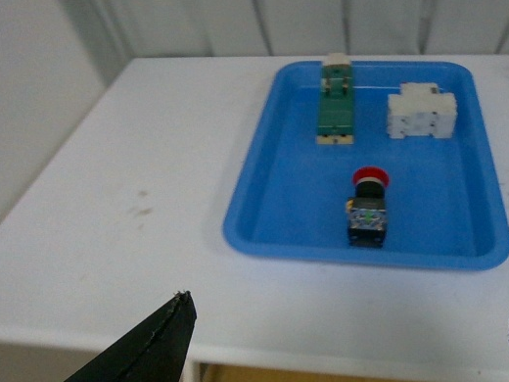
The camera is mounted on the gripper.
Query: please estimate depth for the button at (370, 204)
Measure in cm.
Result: 38 cm
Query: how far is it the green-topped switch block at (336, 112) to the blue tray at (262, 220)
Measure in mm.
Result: 174 mm
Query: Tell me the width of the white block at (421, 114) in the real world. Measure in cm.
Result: 8 cm
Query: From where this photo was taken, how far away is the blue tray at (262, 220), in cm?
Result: 42 cm
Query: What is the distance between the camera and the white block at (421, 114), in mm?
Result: 465 mm
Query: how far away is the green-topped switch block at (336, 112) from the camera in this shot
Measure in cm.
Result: 49 cm
